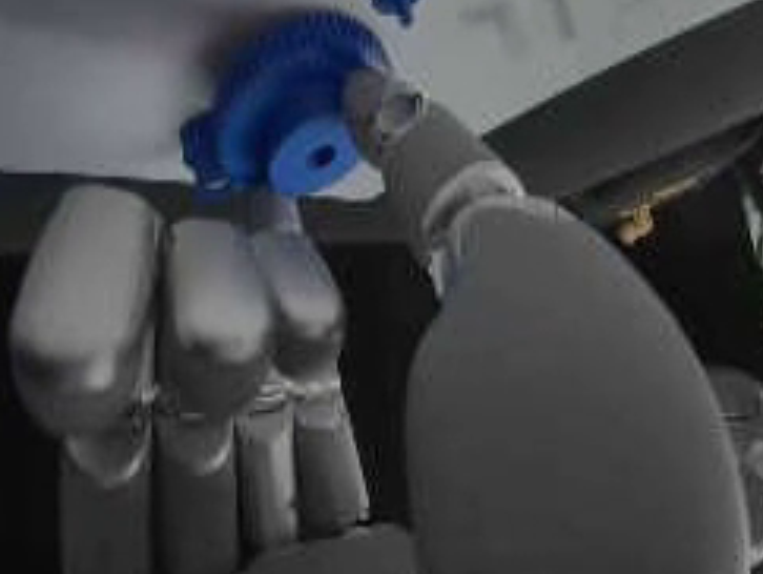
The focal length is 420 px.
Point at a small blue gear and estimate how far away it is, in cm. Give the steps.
Location: (272, 121)
Edge pixels: (232, 68), (354, 162)
Size in pixels = sqrt((354 - 232)^2 + (162 - 68)^2) = 154 px
Actual size: about 4.5 cm
Distance = focal length * actual size / size in pixels = 420 * 4.5 / 154 = 12.3 cm
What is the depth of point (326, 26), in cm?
10.9
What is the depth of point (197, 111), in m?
0.135
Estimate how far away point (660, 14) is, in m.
0.148
